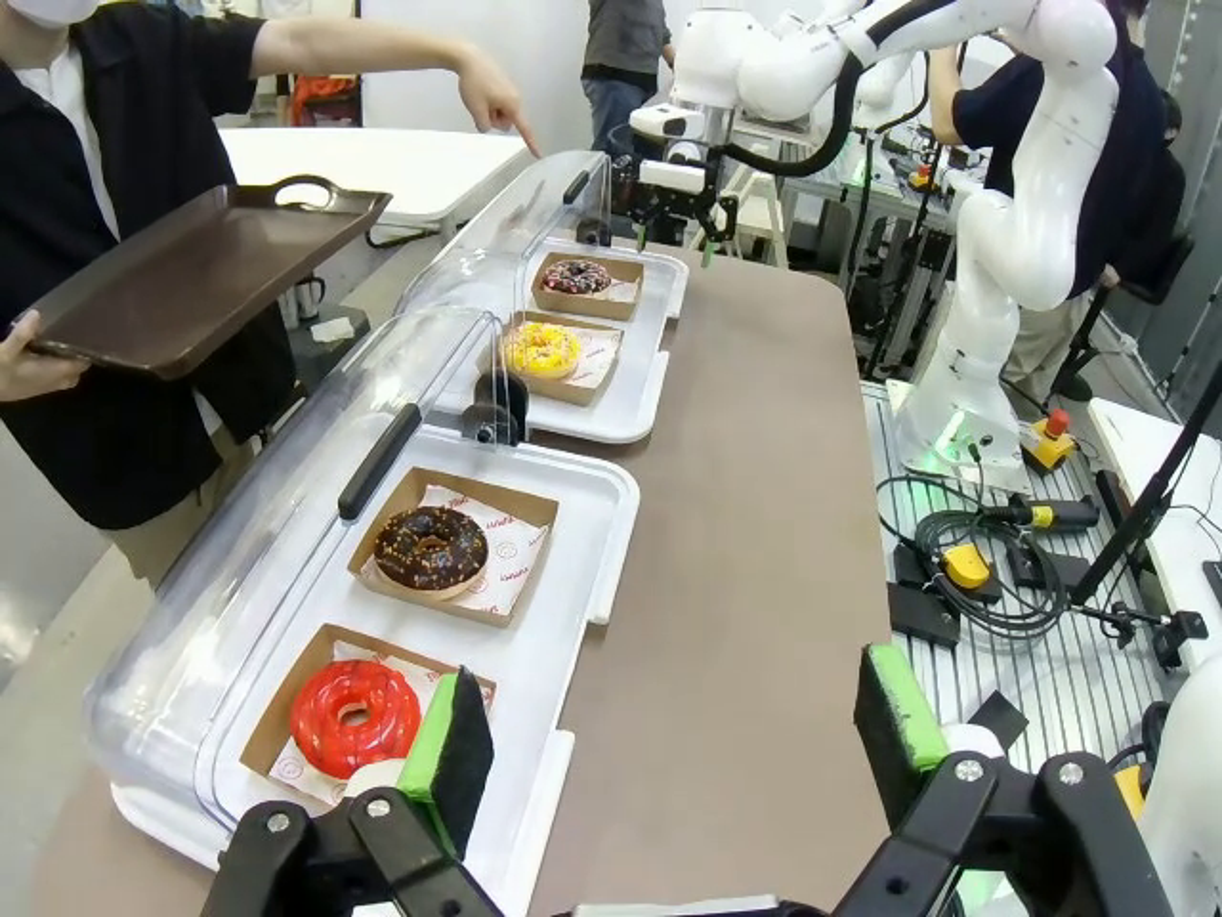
I'm about to grab the chocolate donut @ (430, 549). How wide is it?

3.6 inches.

Say the depth of the brown cardboard box @ (537, 511).

23.6 inches.

The brown cardboard box @ (537, 511) is how far from the red-glazed donut @ (350, 688)?

9.1 inches.

